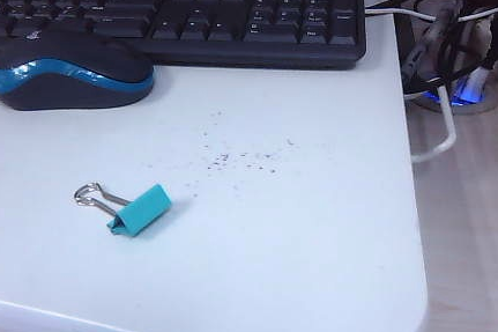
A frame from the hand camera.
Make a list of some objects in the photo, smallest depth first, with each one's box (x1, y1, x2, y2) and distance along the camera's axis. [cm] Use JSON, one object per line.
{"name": "teal binder clip", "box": [74, 183, 171, 237], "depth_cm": 22.8}
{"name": "white cable", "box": [411, 86, 456, 163], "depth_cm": 32.8}

